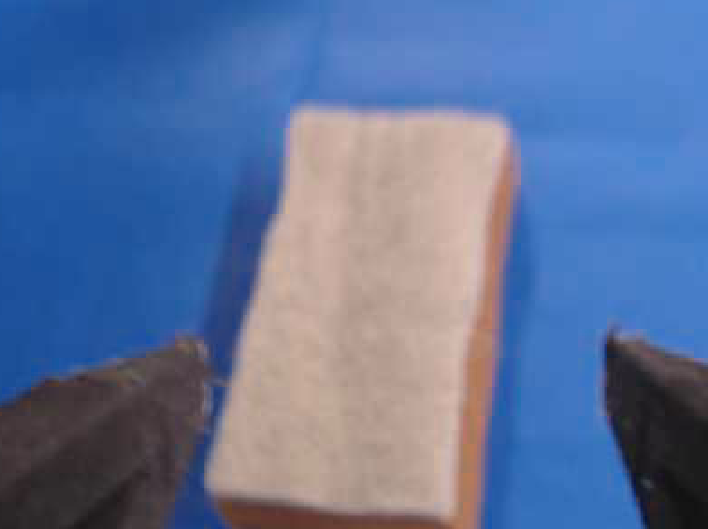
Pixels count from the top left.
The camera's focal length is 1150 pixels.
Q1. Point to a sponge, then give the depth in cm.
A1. (372, 349), 23.9 centimeters

